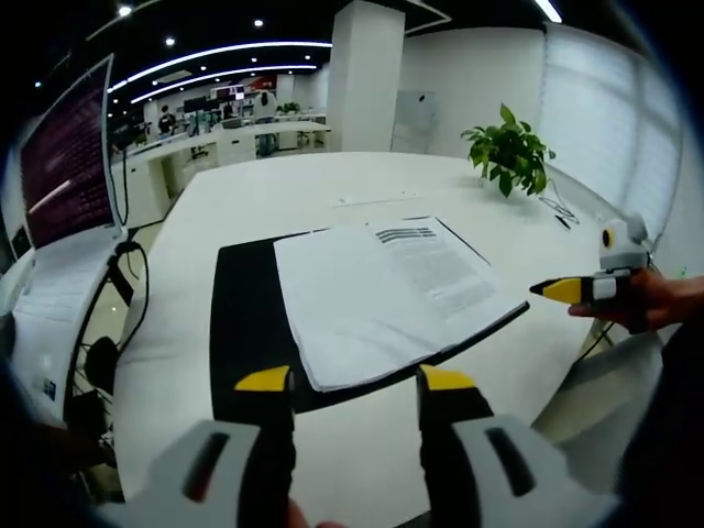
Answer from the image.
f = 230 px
Say the depth of the folder @ (248,319). Use cm. Number only.

27.8

what is distance of the potted plant @ (512,154) to the camera
Use cm. Number only.

66.1

What's the camera's distance to the point at (243,113)? Use cm. Number only.

352.7

What depth does the camera see the point at (499,139) at? Use cm. Number only.

69.6

Seen from the camera, which is farther off, the point at (289,81) or the point at (268,378)?

point at (289,81)

Between the point at (184,132) and the point at (504,341), which is nearer the lens?

point at (504,341)

